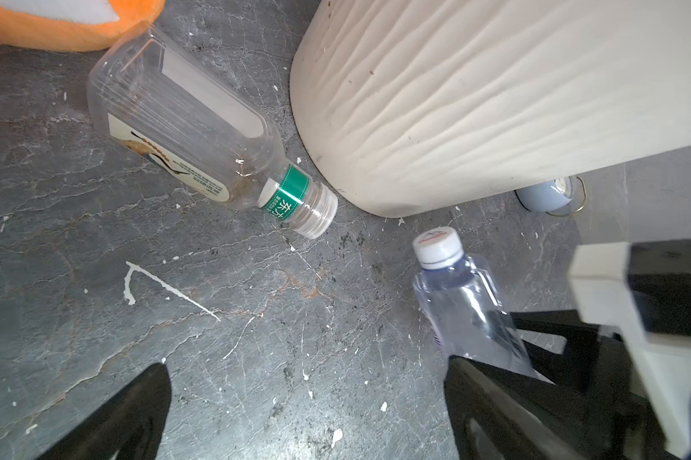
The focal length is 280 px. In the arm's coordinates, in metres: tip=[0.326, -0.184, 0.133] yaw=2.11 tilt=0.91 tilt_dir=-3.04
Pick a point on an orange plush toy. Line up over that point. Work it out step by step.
Orange plush toy: pixel (38, 4)
Spot straight below the gripper: (222, 353)
Error right in the image ~ -0.114 m
Error up in the image ~ 0.150 m
Image right, in the arm's axes = (cos(yaw), sin(yaw)) = (cos(2.11), sin(2.11)) = (-0.513, 0.858)
Image up, in the arm's axes = (-sin(yaw), cos(yaw)) = (-0.858, -0.513)
Move = error right * image right + error up * image up = -0.114 * (-0.513, 0.858) + 0.150 * (-0.858, -0.513) = (-0.070, -0.175) m
Goal = tip + move = (0.326, -0.184) + (-0.070, -0.175) = (0.256, -0.359) m
Length of the move = sqrt((-0.070)**2 + (-0.175)**2) = 0.188 m
Lined up already (within 0.02 m)? 0.188 >= 0.02, so no
